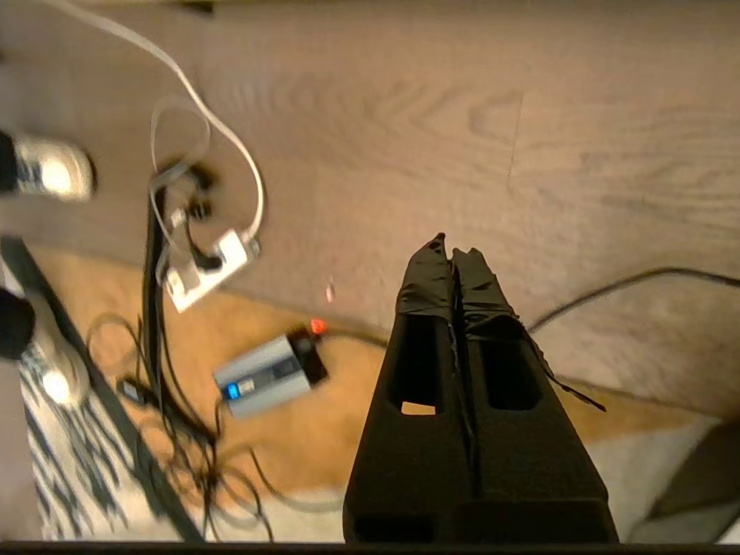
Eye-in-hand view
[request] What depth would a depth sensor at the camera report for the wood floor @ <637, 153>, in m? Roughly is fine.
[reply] Roughly 0.59 meters
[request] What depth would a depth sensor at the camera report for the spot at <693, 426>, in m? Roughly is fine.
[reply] Roughly 0.61 meters
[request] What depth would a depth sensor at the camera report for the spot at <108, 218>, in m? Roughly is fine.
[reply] Roughly 1.14 meters
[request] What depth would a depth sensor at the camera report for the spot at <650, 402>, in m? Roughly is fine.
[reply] Roughly 0.63 meters
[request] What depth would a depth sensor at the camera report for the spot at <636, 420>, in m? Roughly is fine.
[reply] Roughly 0.64 meters
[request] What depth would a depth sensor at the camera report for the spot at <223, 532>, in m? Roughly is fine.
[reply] Roughly 1.14 meters
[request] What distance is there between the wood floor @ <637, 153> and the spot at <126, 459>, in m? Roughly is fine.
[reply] Roughly 1.32 meters
